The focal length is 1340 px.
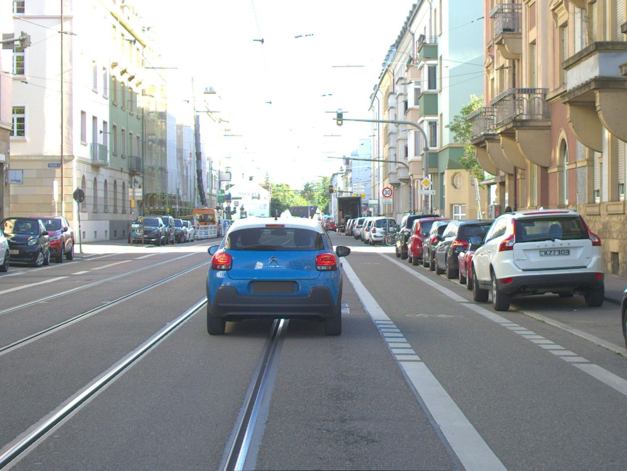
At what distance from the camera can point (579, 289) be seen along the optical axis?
22073 millimetres

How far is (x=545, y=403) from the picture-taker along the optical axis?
11184 mm

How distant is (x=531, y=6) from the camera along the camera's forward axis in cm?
4690

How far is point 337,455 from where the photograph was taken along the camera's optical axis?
8.54 meters

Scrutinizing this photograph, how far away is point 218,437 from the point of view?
9.27m

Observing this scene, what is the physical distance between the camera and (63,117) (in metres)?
71.8

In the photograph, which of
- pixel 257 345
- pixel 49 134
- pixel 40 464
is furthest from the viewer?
pixel 49 134

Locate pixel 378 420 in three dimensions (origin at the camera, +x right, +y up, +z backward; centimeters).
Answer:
(49, -138, -1012)

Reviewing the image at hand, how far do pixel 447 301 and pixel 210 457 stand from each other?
55.5 feet

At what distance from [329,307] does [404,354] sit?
137 centimetres

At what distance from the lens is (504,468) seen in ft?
26.9

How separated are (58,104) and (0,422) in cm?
6339

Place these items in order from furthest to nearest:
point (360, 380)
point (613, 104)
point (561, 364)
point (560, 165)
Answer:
point (560, 165)
point (613, 104)
point (561, 364)
point (360, 380)

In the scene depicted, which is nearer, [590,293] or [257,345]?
[257,345]

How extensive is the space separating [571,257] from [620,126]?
8.07 meters

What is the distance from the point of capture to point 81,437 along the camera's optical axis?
9.23m

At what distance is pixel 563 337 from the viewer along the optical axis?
17349 mm

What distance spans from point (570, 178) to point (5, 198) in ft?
82.4

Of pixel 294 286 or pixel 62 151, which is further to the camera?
pixel 62 151

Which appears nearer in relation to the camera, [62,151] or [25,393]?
[25,393]

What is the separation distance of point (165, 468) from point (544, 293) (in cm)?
1523

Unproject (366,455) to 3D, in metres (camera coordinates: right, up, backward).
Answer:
(0.34, -1.39, -8.58)

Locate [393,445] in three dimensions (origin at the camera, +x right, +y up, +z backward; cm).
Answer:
(53, -139, -896)
